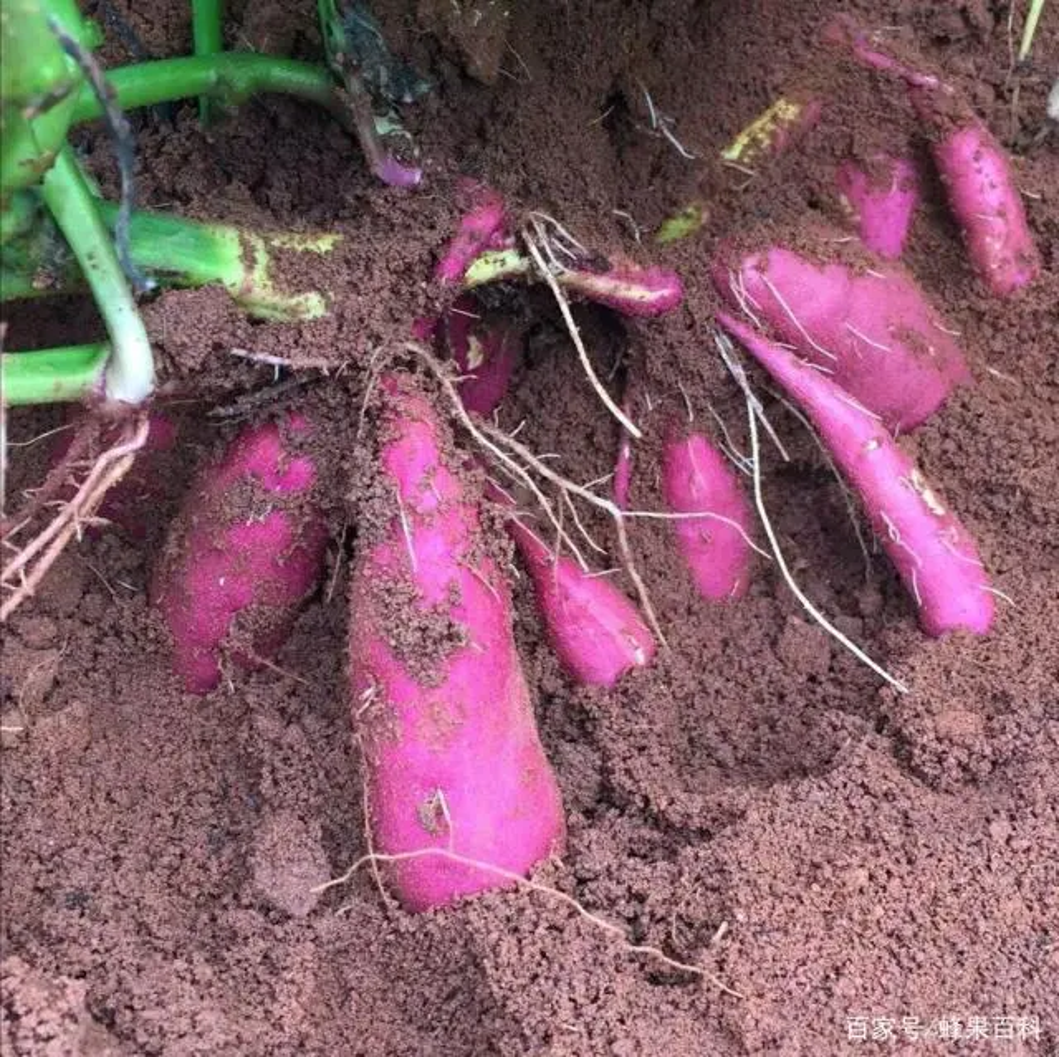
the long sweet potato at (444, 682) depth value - 59.1 centimetres
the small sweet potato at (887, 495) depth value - 65.6 centimetres
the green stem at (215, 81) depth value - 59.5 centimetres
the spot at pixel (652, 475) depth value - 67.7 centimetres
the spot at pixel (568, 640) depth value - 64.2 centimetres
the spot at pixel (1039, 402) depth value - 68.5 centimetres
